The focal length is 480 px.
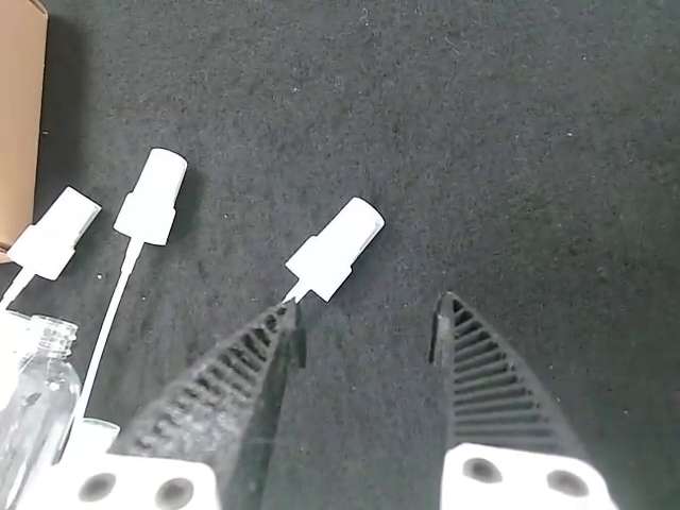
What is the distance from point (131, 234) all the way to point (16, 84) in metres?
0.110

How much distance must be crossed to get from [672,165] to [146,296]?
229mm

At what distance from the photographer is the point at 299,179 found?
0.222 m

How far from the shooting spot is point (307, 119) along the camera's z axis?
22.8 centimetres

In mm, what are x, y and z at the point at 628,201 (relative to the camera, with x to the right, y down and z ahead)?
(117, -20, 192)

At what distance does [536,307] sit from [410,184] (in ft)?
0.235

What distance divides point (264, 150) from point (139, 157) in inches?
2.54

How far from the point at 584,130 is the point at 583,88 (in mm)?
20

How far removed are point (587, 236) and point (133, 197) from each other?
0.194 metres

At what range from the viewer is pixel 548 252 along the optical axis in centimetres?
19.3

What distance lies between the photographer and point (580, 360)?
18.1 centimetres

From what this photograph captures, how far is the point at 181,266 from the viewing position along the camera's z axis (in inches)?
8.73

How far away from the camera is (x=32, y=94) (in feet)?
0.842

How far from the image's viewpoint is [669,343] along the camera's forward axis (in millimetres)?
177

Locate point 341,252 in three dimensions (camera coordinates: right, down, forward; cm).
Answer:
(0.4, 0.1, 20.1)

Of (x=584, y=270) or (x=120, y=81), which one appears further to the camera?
(x=120, y=81)

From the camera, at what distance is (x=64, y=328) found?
21.5 centimetres

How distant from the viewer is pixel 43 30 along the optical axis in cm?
27.2

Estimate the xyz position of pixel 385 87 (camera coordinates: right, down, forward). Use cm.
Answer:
(2.4, -7.6, 22.5)
